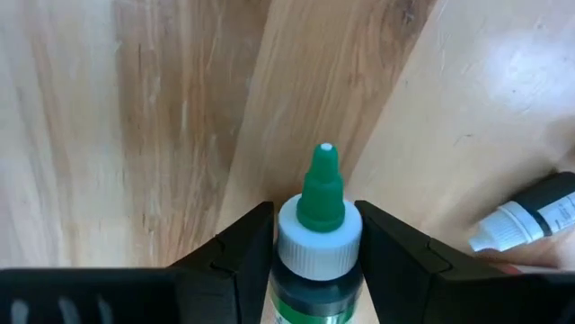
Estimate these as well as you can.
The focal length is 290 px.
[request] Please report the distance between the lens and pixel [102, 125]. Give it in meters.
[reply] 0.084 meters
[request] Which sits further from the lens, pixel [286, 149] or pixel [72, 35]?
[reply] pixel [286, 149]
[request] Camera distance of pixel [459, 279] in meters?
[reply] 0.051 meters
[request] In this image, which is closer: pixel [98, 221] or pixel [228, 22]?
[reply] pixel [228, 22]
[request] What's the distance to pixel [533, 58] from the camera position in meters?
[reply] 0.094 meters
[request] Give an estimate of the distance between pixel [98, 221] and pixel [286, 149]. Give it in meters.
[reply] 0.072 meters
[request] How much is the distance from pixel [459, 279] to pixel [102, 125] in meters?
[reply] 0.096 meters
